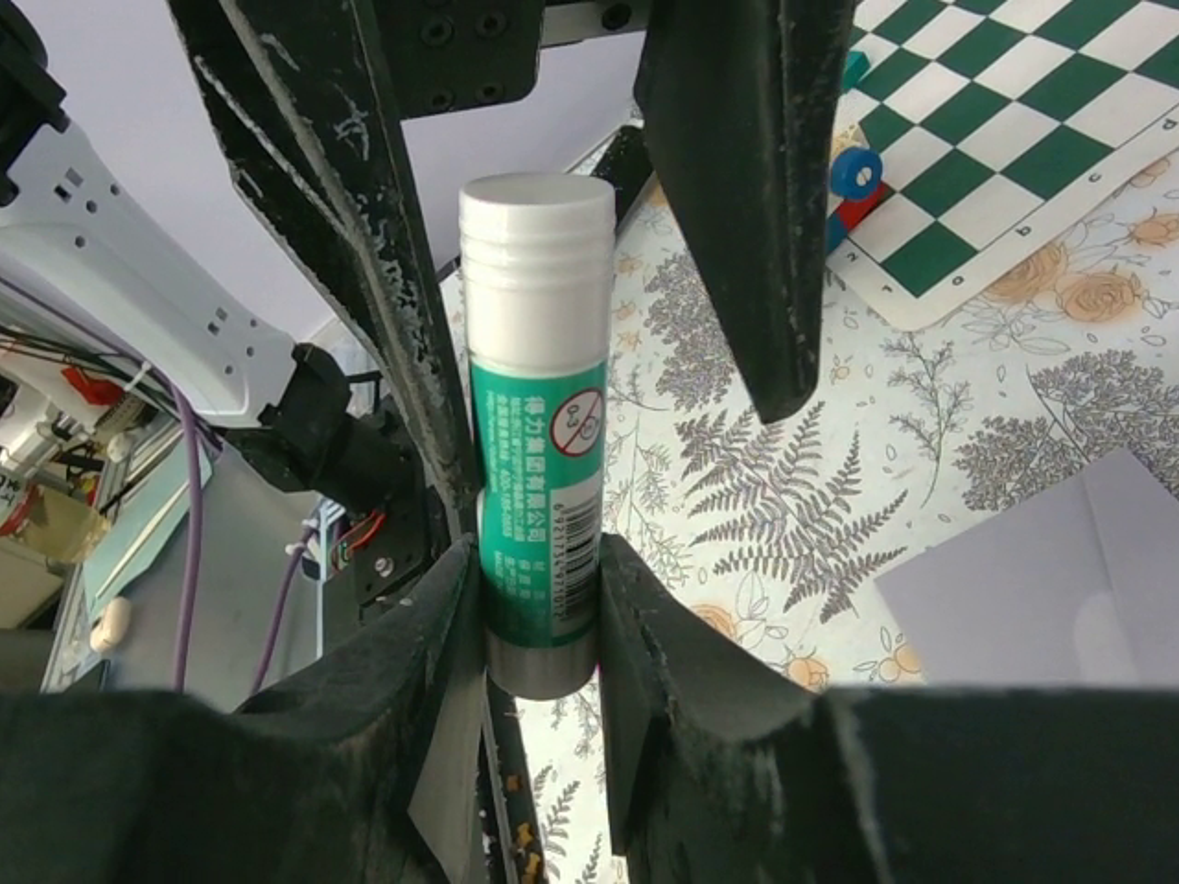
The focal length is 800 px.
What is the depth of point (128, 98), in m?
0.68
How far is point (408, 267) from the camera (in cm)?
10.4
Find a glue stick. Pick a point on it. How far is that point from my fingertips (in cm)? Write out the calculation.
Where the fingertips would meet: pixel (541, 549), depth ≈ 14.9 cm
Glue stick: pixel (535, 216), depth ≈ 9.3 cm
Forward = object depth - fingertip depth = 9.3 - 14.9 = -5.6 cm
Right of the fingertips ≈ 0.0 cm
Down from the fingertips ≈ -4.6 cm
Distance = sqrt(forward^2 + right^2 + down^2) = sqrt((-5.6)^2 + 0.0^2 + (-4.6)^2) = 7.2 cm
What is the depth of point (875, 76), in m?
0.51
